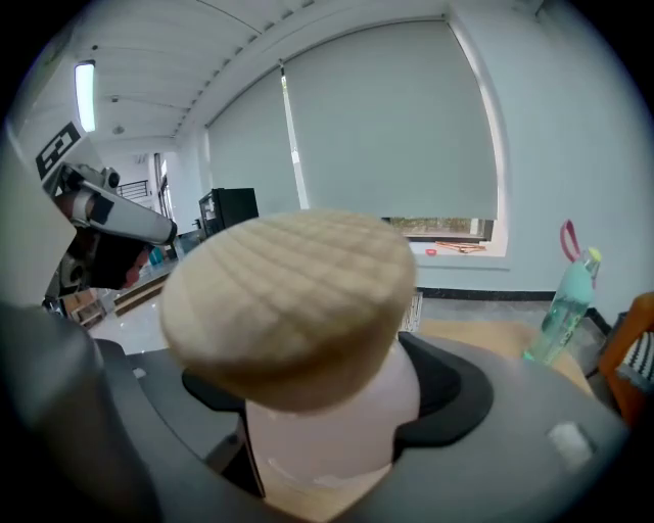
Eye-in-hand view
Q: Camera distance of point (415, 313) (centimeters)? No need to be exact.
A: 29
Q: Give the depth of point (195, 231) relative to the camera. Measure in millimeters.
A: 1902
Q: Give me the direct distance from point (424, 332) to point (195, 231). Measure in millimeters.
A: 2839
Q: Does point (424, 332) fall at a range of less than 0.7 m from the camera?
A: yes
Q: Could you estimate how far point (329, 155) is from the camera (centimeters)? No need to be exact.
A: 123
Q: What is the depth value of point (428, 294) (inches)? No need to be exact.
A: 43
